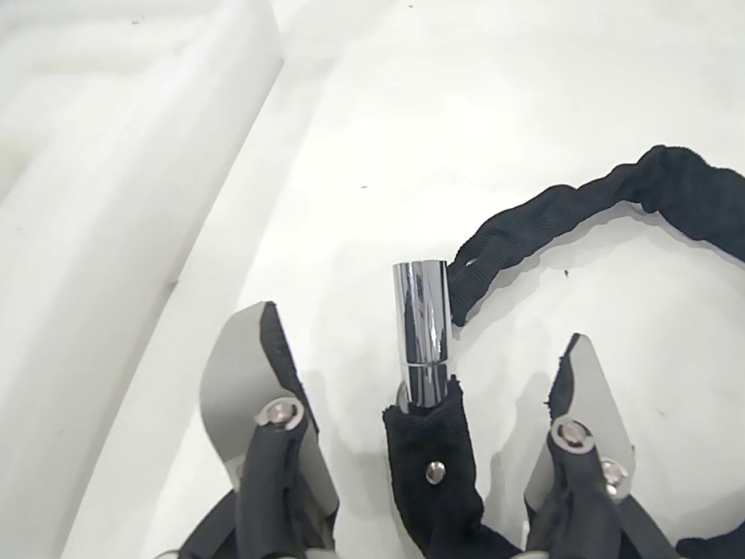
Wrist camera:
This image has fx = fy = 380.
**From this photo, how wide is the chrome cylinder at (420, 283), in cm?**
1.7 centimeters, roughly.

